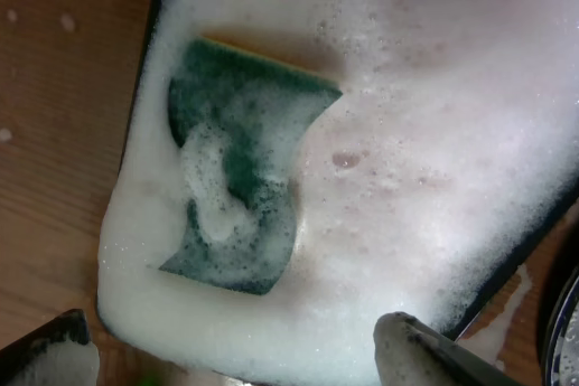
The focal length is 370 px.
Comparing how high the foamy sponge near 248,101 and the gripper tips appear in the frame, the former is higher.
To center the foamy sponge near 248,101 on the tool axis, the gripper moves 0.2 inches right and 1.7 inches up.
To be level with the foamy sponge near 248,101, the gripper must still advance 3.3 inches.
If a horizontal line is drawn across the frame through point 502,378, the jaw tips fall above it.
